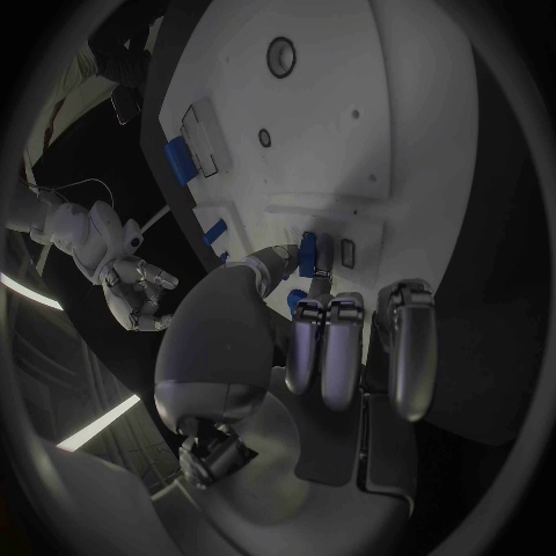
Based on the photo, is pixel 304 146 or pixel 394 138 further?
pixel 304 146

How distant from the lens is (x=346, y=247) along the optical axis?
0.118m

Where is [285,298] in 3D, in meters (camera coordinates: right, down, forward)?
(0.009, 0.027, 0.265)

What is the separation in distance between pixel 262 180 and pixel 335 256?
0.086 m

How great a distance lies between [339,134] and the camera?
7.3 cm

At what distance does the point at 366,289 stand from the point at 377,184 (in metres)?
0.085

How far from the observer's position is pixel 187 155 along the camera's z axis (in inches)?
7.09

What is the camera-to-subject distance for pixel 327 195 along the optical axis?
11.3 centimetres

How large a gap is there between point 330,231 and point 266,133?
0.080m

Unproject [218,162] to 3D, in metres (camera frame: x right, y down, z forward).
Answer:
(-0.066, -0.098, 0.143)

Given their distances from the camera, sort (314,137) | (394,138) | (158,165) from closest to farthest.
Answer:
(394,138), (314,137), (158,165)

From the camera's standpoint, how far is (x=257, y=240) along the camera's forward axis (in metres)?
0.215

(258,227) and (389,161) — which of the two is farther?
(258,227)

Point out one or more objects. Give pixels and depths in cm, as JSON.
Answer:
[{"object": "board", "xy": [348, 116], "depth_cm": 6.4}]

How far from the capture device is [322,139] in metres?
0.081

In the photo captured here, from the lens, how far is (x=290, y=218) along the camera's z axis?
5.53 inches

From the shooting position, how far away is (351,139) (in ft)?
0.233

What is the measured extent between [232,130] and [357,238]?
5.59 inches
